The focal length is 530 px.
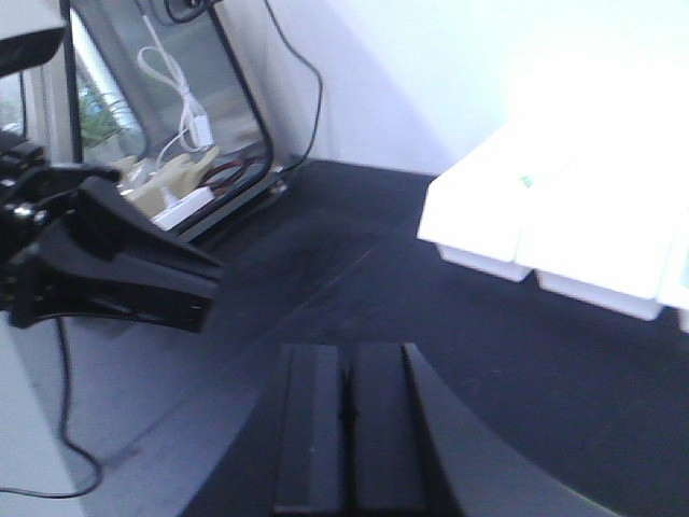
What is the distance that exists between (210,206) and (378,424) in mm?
1082

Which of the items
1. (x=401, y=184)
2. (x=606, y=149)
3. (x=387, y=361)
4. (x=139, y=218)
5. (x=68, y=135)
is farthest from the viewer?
(x=401, y=184)

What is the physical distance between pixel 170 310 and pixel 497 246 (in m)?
0.474

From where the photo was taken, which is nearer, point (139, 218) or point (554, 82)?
point (139, 218)

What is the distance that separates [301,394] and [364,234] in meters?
0.837

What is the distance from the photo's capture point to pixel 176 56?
102.3cm

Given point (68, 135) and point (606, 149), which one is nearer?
point (606, 149)

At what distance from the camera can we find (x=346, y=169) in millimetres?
1196

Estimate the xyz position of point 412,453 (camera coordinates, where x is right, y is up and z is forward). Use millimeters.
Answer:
(10, -33, 83)

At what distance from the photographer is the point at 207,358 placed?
786mm

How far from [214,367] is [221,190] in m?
0.495

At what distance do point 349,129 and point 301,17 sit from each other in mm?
240

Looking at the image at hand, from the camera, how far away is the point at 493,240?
660 mm

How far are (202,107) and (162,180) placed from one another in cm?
17.1

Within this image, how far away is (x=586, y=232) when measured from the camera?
23.01 inches

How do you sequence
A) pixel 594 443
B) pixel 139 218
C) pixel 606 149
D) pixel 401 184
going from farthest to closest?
pixel 401 184, pixel 606 149, pixel 594 443, pixel 139 218

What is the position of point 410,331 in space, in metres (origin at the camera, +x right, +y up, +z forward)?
(0.083, -0.112, 0.678)

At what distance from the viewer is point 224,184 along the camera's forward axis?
1155 millimetres

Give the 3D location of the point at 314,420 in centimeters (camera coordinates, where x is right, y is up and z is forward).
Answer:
(-0.5, -2.8, 8.6)

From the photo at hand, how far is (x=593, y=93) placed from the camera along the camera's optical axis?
2.274ft

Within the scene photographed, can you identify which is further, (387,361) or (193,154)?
(193,154)

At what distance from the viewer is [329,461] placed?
7.7 cm

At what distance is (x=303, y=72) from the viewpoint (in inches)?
45.19
